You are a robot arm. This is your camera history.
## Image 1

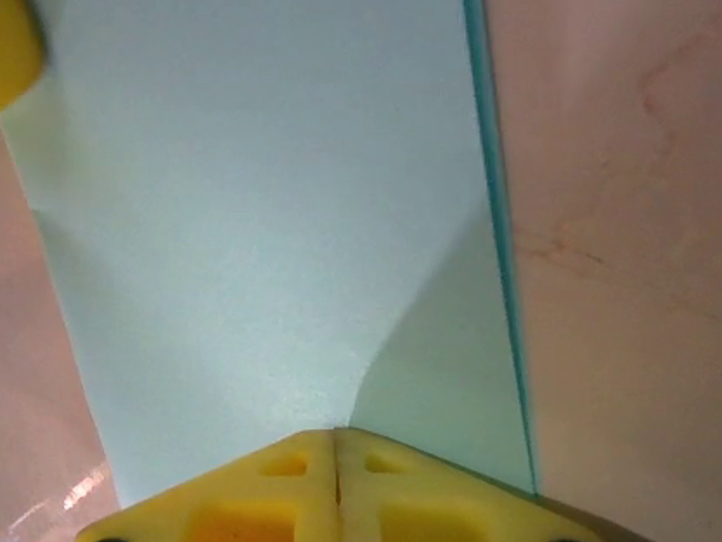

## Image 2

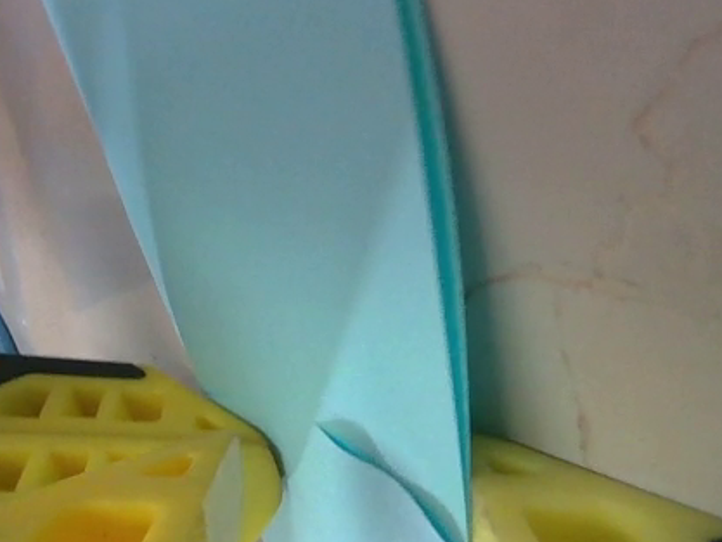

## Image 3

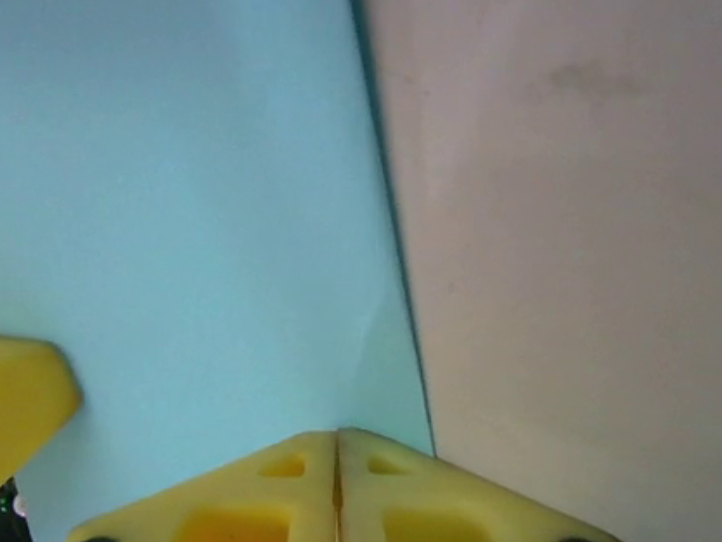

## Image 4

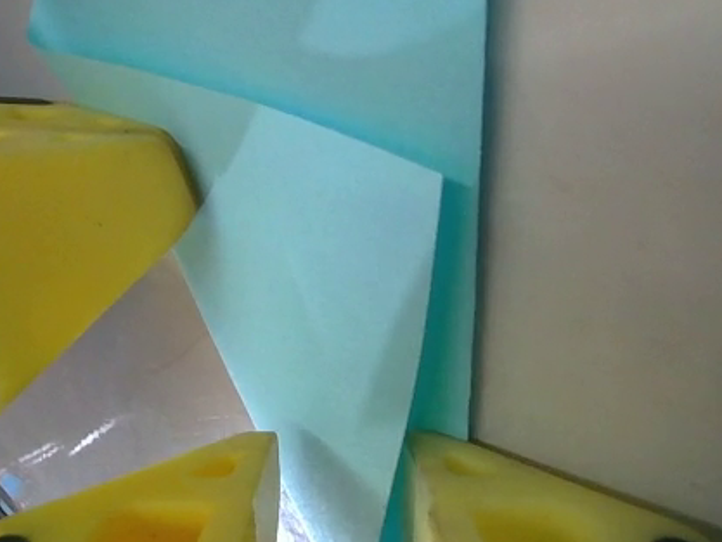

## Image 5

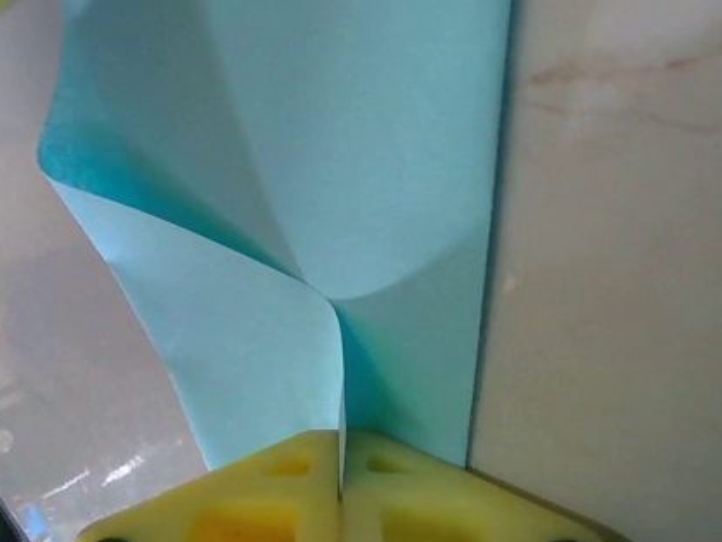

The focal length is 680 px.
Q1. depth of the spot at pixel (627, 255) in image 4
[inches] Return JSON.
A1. {"estimate_in": 2.6}

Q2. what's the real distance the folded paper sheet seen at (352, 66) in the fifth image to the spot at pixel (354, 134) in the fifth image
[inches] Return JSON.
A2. {"estimate_in": 0.3}

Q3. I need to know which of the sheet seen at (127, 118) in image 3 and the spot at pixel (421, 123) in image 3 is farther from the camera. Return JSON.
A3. {"estimate": "sheet seen at (127, 118) in image 3"}

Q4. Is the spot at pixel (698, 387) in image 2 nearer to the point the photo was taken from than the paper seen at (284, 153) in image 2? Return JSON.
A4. {"estimate": true}

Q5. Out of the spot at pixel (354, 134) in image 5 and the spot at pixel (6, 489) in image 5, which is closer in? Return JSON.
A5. {"estimate": "spot at pixel (354, 134) in image 5"}

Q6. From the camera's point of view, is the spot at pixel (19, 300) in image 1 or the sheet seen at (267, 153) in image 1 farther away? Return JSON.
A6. {"estimate": "spot at pixel (19, 300) in image 1"}

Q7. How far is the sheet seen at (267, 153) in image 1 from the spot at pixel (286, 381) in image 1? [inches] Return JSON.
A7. {"estimate_in": 1.4}

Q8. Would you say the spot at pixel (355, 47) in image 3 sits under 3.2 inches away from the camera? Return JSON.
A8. {"estimate": true}

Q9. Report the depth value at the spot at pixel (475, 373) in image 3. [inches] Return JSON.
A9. {"estimate_in": 2.8}

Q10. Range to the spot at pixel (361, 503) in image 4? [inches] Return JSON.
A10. {"estimate_in": 4.2}

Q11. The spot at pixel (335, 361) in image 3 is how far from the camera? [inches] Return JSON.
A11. {"estimate_in": 3.4}

